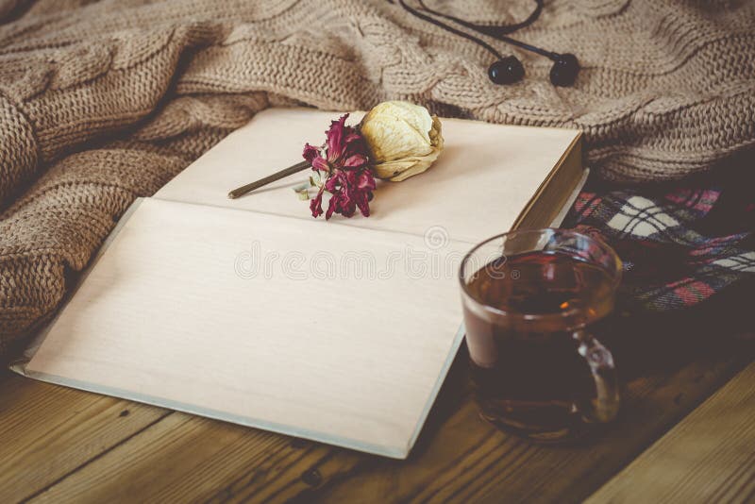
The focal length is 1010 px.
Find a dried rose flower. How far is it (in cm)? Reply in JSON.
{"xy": [341, 172], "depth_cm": 55.3}
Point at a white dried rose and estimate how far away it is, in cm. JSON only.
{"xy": [401, 139], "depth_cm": 56.8}
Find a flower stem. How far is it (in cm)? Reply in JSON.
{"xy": [268, 179], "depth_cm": 58.7}
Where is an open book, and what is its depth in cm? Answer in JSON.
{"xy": [301, 283], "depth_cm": 52.5}
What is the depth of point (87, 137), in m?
0.649
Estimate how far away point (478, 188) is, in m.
0.569
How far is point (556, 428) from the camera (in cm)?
44.7
